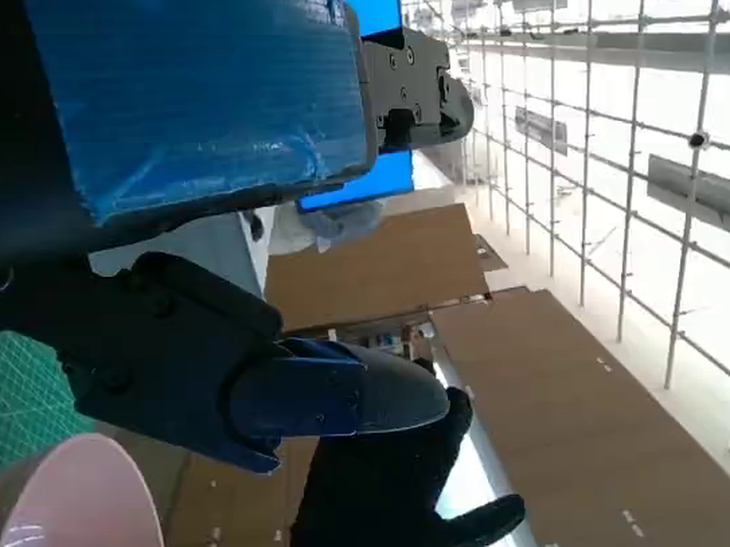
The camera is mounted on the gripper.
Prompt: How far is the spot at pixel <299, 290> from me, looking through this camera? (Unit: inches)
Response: 143.0in.

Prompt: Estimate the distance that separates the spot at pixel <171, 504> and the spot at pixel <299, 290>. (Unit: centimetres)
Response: 159.3cm.

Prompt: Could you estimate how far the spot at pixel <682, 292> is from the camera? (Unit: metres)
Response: 3.168m.

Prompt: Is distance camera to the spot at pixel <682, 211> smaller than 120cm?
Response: No.

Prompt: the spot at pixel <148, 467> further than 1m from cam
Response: Yes.

